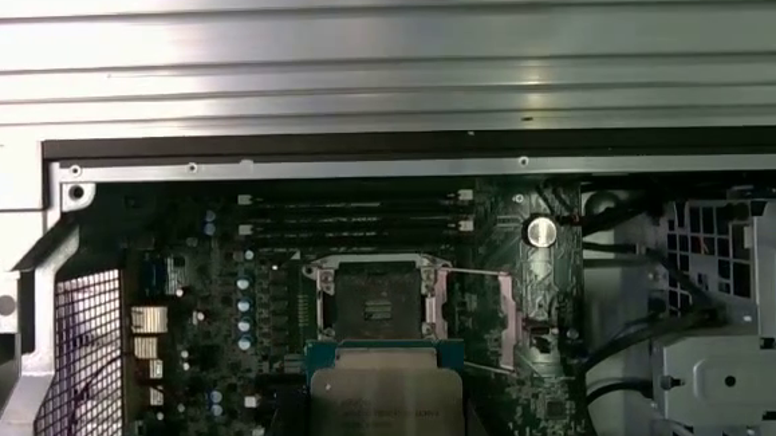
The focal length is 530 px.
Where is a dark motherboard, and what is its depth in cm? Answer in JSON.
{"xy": [232, 287], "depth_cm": 36.8}
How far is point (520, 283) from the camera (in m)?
0.366
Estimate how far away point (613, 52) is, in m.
0.392
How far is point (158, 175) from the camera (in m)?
0.221
